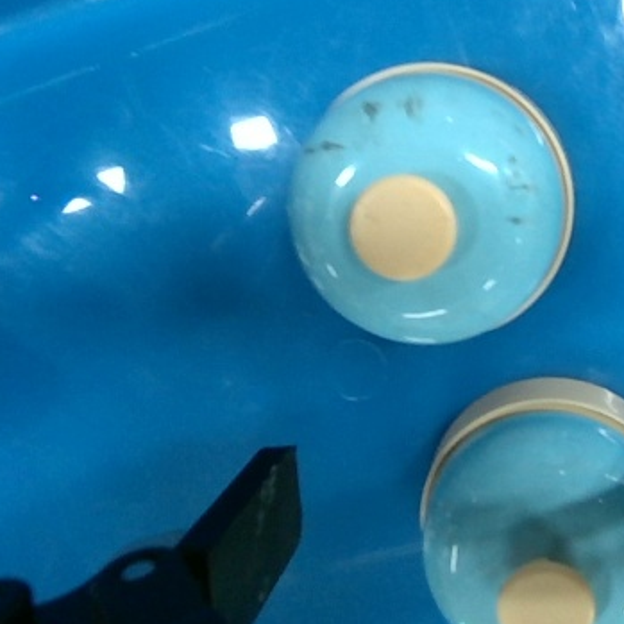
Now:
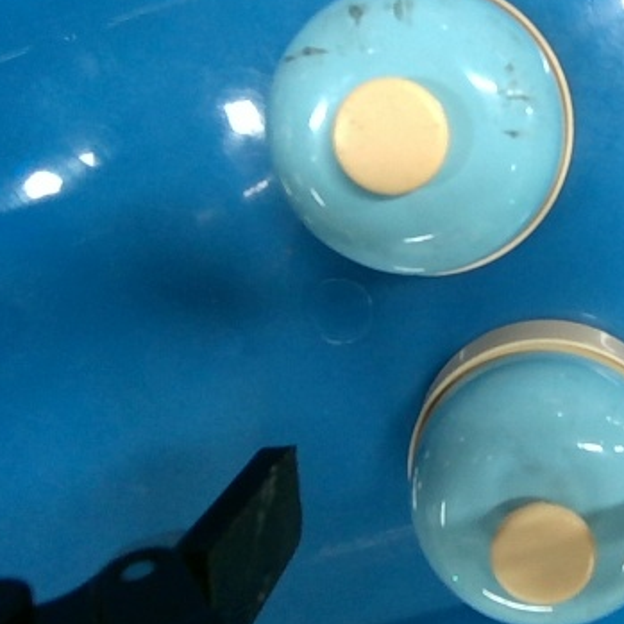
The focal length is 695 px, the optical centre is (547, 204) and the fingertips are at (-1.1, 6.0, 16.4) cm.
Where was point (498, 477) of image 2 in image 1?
[505, 534]
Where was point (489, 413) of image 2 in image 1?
[497, 472]
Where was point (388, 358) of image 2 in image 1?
[402, 410]
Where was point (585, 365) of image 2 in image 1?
[586, 424]
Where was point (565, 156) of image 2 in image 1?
[567, 227]
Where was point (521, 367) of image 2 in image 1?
[527, 426]
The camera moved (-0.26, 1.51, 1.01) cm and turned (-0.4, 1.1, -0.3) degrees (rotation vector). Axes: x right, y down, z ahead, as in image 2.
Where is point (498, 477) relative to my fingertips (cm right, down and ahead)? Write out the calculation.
In image 1: (505, 534)
Lens distortion: small
With the camera's turn undone = (505, 534) rotated by (0.4, -1.1, 0.3) degrees = (490, 528)
Parallax in y = 528 - 477 = 51 px
Pixels from centre = 528 - 204 = 324 px
Depth = (focal length · move down - pixels from centre · move ahead) / parallax = (695 · 1.51 - 324 · 1.01) / 51 = (1049.45 - 327.24) / 51 = 722.21 / 51 = 14.2 cm
Right of the camera = (x - centre x) · depth / focal length = (498 - 547) · 14.2 / 695 = -1.0 cm
Down from the camera = (y - centre y) · depth / focal length = (477 - 204) · 14.2 / 695 = 5.6 cm
Offset = (right, down, depth) - fingertips = (-1.0, 5.6, 14.2) - (-1.1, 6.0, 16.4) = (0.1, -0.4, -2.2) cm
Between the fingers? yes
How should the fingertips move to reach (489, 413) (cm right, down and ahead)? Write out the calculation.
In image 1: (497, 472)
Lens distortion: small
With the camera's turn undone = (497, 472) rotated by (0.4, -1.1, 0.3) degrees = (482, 467)
Parallax in y = 467 - 413 = 54 px
Pixels from centre = 467 - 204 = 263 px
Depth = (focal length · move down - pixels from centre · move ahead) / parallax = (695 · 1.51 - 263 · 1.01) / 54 = (1049.45 - 265.63) / 54 = 783.82 / 54 = 14.5 cm
Right of the camera = (x - centre x) · depth / focal length = (489 - 547) · 14.5 / 695 = -1.2 cm
Down from the camera = (y - centre y) · depth / focal length = (413 - 204) · 14.5 / 695 = 4.4 cm
Offset = (right, down, depth) - fingertips = (-1.2, 4.4, 14.5) - (-1.1, 6.0, 16.4) = (-0.1, -1.6, -1.9) cm
Between the fingers? maybe
